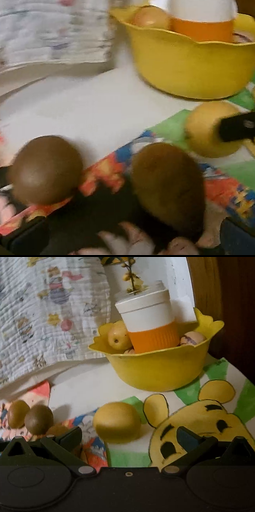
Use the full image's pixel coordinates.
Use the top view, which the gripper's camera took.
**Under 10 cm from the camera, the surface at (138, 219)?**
no

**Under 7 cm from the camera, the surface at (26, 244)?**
no

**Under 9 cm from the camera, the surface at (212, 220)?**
no

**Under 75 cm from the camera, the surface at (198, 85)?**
yes

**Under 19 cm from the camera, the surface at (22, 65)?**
no

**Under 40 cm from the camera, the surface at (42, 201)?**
yes

